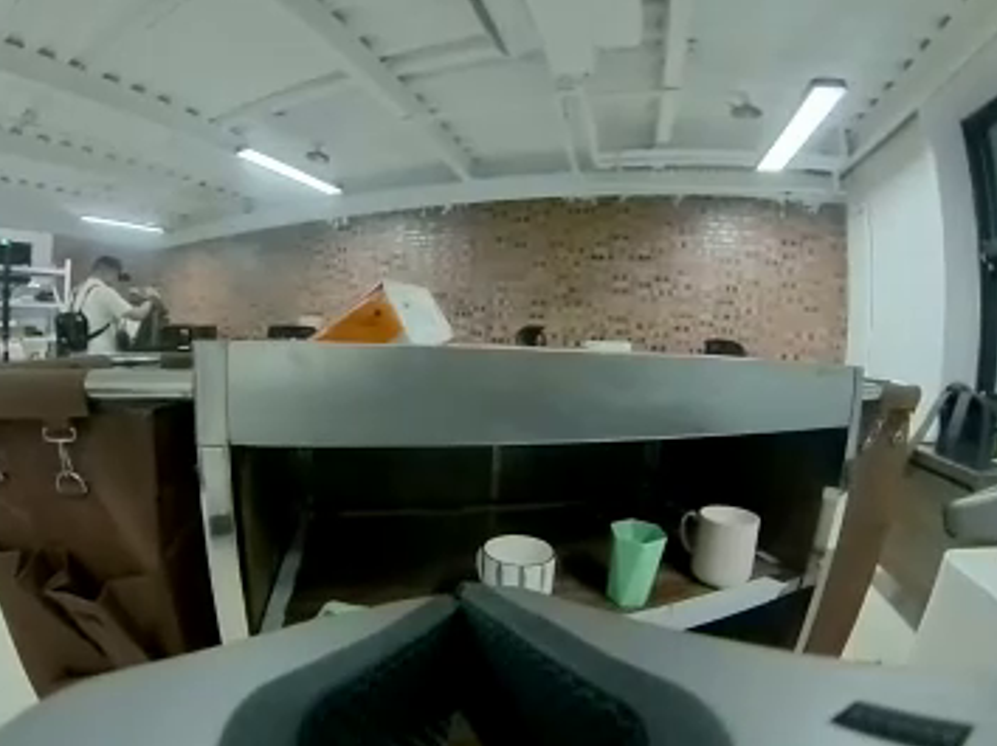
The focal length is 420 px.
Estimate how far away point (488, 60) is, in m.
2.357
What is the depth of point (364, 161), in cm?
398.6
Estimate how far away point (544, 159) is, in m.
3.746
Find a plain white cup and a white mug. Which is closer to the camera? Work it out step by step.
Plain white cup: at (513, 561), depth ≈ 42.4 cm
White mug: at (725, 536), depth ≈ 48.7 cm
Comparison: 42.4 < 48.7
Closer to the camera: plain white cup
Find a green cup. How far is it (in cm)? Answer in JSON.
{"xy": [637, 541], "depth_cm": 45.5}
